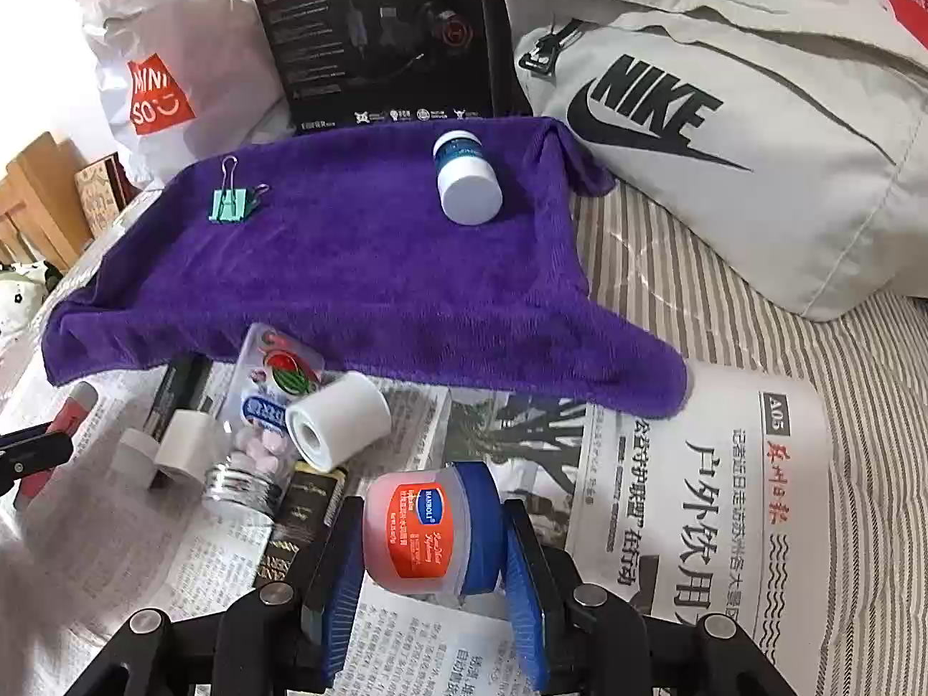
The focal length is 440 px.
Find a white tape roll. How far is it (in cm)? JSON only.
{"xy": [342, 417], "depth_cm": 16.0}
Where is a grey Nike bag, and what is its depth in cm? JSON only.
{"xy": [713, 100], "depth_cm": 15.9}
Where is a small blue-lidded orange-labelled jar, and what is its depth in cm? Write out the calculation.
Pixel: (433, 527)
Edges: (364, 528), (504, 528)
Apparent size = 504 − 364 = 140 px
True size ≈ 3.4 cm
Distance from the camera = focal length × true size / apparent size = 440 × 3.4 / 140 = 10.7 cm
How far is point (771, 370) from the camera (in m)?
0.175
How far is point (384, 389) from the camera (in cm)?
19.8
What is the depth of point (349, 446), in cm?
16.2
